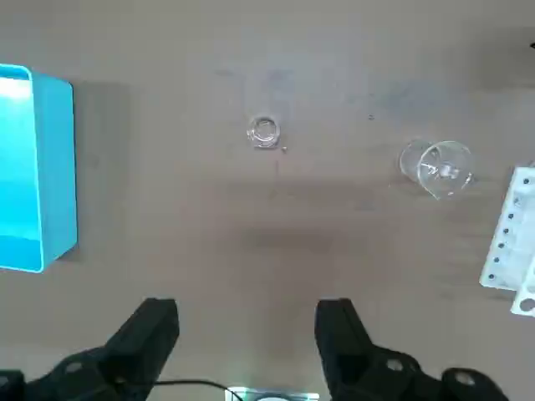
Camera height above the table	22.1 in
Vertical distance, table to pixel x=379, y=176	0.0 in
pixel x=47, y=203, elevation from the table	3.0 in
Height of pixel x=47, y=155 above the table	2.7 in
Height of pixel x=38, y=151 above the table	3.5 in
